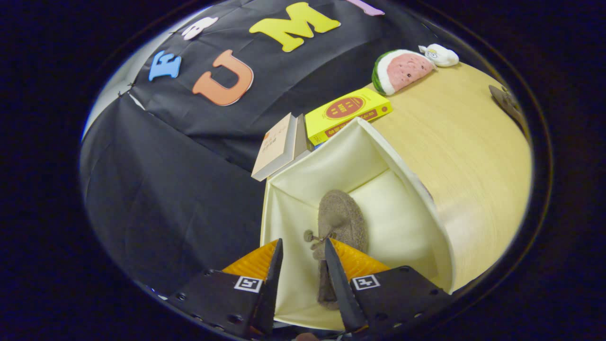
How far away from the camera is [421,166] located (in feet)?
0.833

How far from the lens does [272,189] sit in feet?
0.884

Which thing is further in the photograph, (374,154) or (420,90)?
(420,90)

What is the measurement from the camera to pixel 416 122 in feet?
0.998

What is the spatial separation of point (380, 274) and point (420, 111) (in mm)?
458

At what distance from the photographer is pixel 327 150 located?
22.3 centimetres

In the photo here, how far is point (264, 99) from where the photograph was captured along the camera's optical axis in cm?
66.8

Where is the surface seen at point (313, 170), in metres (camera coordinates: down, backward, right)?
(-0.004, -0.253, 0.010)

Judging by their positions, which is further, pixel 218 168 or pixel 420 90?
pixel 218 168

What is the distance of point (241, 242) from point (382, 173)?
917mm

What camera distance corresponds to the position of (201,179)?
74.3 centimetres

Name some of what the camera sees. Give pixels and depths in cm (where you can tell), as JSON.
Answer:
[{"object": "cream storage box", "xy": [407, 189]}, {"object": "watermelon plush", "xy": [401, 70]}, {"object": "yellow book", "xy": [345, 113], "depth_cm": 41.2}, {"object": "small white toy", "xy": [441, 55]}, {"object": "beige book", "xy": [277, 147], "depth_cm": 47.4}]

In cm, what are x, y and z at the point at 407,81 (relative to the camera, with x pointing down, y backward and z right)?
(-35.4, -33.0, 33.8)

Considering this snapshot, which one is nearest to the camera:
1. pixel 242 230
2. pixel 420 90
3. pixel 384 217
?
pixel 384 217

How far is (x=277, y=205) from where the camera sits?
0.253m

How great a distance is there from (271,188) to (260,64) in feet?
2.280

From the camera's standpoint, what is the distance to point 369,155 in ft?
0.761

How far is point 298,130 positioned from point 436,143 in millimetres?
429
